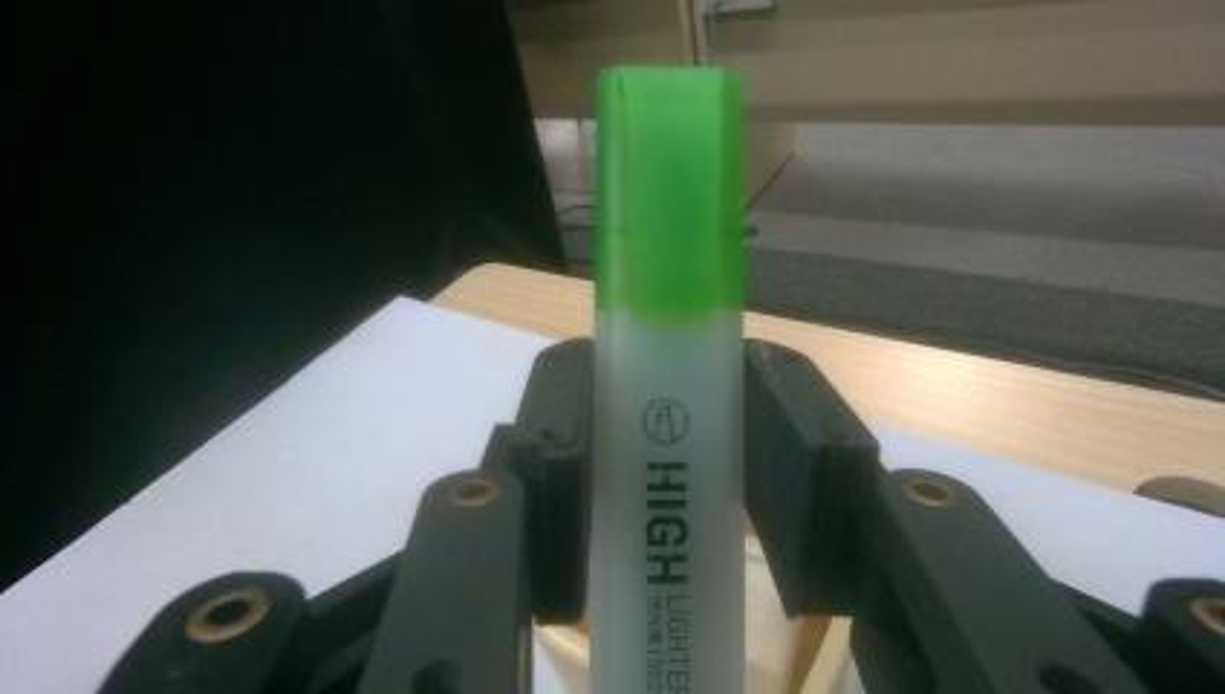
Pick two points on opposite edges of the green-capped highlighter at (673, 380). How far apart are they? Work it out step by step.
Actual size ≈ 1.9 cm
Endpoints: (596, 380), (741, 380)
Apparent size = 741 − 596 = 145 px
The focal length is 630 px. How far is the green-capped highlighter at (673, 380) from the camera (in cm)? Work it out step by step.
Depth = focal length × actual size / apparent size = 630 × 1.9 / 145 = 8.3 cm
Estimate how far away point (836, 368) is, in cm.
40.8
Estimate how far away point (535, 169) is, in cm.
133.8
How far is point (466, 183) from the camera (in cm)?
142.0
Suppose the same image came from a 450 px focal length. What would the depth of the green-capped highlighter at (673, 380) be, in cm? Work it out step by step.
Depth = focal length × actual size / apparent size = 450 × 1.9 / 145 = 5.9 cm
